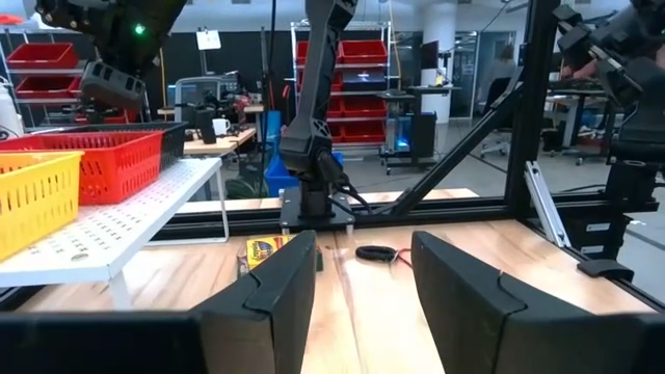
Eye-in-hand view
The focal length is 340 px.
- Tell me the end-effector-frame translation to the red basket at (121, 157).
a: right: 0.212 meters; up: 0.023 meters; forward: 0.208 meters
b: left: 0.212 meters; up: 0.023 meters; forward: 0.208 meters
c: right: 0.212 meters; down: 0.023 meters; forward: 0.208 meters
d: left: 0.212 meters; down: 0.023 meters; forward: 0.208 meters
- d: left: 0.212 meters; down: 0.023 meters; forward: 0.208 meters
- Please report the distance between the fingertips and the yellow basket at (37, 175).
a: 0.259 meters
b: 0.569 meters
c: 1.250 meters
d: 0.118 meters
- a: 0.259 meters
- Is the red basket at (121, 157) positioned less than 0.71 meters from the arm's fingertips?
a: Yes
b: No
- a: Yes
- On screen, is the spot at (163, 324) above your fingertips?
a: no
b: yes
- a: no
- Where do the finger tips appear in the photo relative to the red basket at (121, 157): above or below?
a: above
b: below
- b: below
